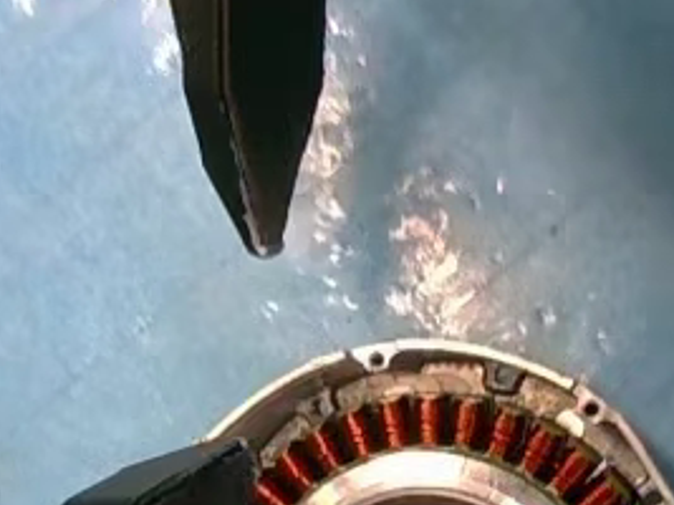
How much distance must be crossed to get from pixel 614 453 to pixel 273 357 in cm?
8.9

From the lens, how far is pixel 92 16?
23.9 cm

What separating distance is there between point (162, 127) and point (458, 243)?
0.244ft

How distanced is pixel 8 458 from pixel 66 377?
0.02 m

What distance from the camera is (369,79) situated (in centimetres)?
21.2

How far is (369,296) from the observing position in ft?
0.67

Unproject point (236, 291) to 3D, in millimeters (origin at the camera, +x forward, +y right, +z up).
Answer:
(219, -21, -9)

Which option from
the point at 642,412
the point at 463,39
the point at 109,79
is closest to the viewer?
the point at 642,412

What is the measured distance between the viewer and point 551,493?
14.3 cm

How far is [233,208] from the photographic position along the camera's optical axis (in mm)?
159

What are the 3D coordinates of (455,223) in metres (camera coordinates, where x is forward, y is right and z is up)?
(0.199, 0.024, 0.005)

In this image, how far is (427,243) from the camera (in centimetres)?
20.0

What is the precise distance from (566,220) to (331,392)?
0.215 feet

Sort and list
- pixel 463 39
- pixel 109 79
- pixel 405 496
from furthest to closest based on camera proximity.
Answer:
pixel 109 79 > pixel 463 39 > pixel 405 496

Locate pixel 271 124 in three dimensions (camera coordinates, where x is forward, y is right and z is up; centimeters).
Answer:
(15.6, -0.9, 1.9)

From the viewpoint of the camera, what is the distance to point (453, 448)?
0.486 ft

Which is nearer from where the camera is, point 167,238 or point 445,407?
point 445,407

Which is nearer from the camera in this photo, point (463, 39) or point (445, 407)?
point (445, 407)

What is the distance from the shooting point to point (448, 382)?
0.496 feet

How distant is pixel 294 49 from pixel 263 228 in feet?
0.09

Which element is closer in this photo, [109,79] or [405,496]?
[405,496]

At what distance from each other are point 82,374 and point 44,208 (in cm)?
3.9

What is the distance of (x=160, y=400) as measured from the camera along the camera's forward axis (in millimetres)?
221
